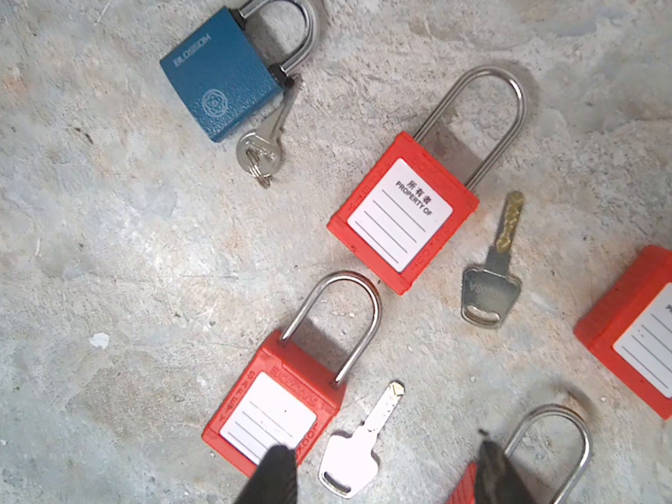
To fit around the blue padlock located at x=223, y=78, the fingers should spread thirty-eight millimetres.
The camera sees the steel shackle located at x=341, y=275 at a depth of one hundred ninety-seven millimetres.
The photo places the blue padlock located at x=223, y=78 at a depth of one hundred ninety-three millimetres.
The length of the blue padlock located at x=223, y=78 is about sixty-four millimetres.
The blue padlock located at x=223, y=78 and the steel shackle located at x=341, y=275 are eighty-five millimetres apart.
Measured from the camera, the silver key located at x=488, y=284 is two hundred two millimetres away.
